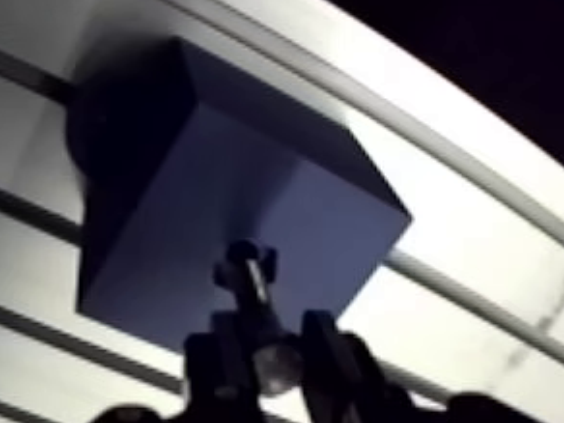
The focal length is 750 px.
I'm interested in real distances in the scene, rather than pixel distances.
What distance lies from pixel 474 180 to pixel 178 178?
15.3cm

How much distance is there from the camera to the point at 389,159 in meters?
0.29

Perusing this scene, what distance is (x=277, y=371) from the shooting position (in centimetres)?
16.7

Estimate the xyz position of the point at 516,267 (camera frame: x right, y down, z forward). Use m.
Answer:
(0.108, 0.024, 0.325)

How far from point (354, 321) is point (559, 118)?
0.411 ft

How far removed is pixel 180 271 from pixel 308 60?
3.93 inches

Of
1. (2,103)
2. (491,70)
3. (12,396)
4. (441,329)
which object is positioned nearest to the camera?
(2,103)

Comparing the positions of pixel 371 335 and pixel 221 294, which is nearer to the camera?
pixel 221 294

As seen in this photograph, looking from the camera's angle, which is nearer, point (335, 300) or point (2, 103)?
point (335, 300)

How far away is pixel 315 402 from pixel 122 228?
7.9cm

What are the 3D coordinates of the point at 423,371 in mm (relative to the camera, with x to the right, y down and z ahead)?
(69, 75, 345)

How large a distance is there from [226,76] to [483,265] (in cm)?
15.2

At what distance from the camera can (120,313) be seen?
21.5 centimetres

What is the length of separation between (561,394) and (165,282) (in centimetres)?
25.9

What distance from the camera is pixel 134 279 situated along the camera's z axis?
0.21 meters

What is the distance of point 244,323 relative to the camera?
0.561ft

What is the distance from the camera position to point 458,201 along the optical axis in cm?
30.3

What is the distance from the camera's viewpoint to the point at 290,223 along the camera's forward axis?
212mm

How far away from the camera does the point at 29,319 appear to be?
298 mm

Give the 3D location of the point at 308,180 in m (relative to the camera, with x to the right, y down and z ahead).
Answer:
(0.007, -0.009, 0.207)

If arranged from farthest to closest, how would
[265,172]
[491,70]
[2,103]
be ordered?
1. [491,70]
2. [2,103]
3. [265,172]

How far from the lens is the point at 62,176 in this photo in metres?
0.27

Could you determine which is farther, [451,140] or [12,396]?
[12,396]
